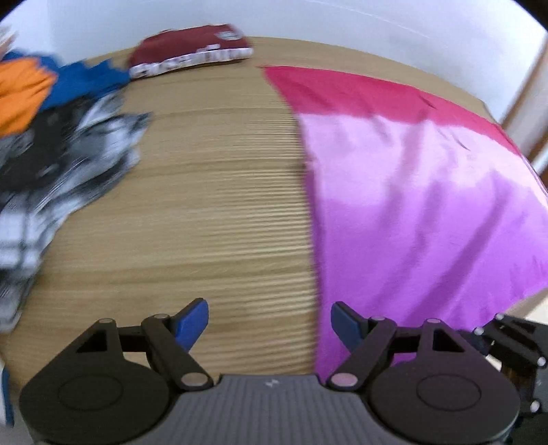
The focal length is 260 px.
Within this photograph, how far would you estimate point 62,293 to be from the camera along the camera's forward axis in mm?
196

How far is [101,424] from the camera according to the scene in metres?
0.037

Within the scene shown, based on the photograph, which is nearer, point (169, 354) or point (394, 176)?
point (169, 354)

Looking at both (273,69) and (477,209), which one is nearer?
(477,209)

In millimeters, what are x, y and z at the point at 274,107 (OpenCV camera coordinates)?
(7, -225, 382)

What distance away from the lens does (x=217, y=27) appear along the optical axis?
1.497ft

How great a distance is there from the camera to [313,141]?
0.339 metres

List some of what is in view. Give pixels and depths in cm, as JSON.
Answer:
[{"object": "round wooden table", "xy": [223, 212], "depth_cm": 26.5}, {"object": "folded maroon shirt", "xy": [192, 51], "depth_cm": 41.5}, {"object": "pink-to-magenta cloth", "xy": [421, 205], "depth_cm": 29.9}]

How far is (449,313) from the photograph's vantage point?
8.83 inches

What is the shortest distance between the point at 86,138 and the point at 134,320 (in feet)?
0.835

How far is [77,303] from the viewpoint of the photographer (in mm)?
195

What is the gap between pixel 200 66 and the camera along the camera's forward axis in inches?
17.96

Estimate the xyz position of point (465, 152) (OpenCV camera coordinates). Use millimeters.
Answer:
(428, -196, 408)

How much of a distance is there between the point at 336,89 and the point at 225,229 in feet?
1.318

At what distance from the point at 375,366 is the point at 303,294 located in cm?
16.4

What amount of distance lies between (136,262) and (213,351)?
114mm

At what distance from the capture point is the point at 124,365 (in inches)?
2.37
